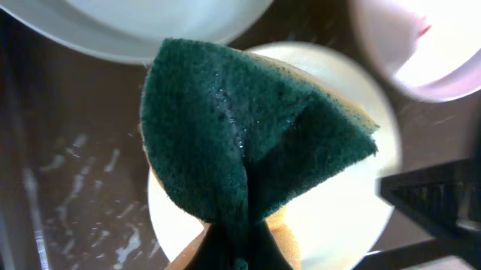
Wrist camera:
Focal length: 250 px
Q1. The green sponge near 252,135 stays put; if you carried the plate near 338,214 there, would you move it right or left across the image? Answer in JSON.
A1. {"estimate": "left"}

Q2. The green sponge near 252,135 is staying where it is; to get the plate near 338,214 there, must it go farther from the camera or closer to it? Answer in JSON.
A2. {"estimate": "closer"}

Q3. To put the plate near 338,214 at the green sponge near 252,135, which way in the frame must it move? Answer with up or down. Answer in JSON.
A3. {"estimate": "up"}

